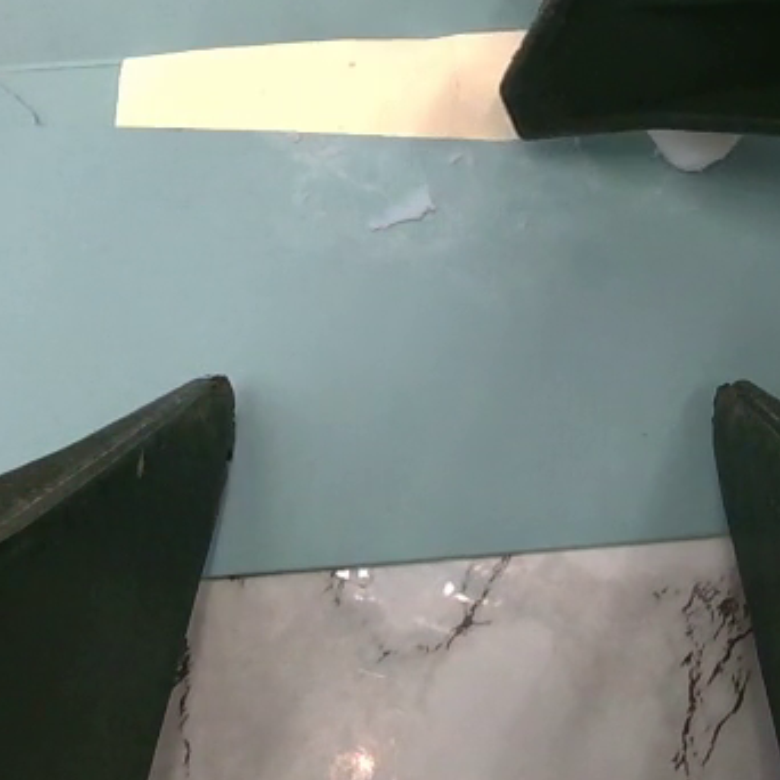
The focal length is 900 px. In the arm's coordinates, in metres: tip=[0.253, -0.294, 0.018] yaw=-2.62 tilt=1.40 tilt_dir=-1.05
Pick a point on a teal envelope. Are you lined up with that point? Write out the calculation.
Teal envelope: at (480, 379)
Spot straight below the gripper: (471, 414)
Gap right in the picture: about 0.001 m
Gap up in the picture: about 0.006 m
Picture right, in the arm's axes = (cos(yaw), sin(yaw)) = (cos(-2.62), sin(-2.62)) = (-0.867, -0.498)
Picture up, in the arm's axes = (-sin(yaw), cos(yaw)) = (0.498, -0.867)
Move = gap right * picture right + gap up * picture up = 0.001 * (-0.867, -0.498) + 0.006 * (0.498, -0.867) = (0.002, -0.006) m
Goal = tip + move = (0.253, -0.294) + (0.002, -0.006) = (0.255, -0.300) m
Length of the move = sqrt(0.002^2 + (-0.006)^2) = 0.006 m
Lined up (within 0.02 m)? 0.006 < 0.02, so yes
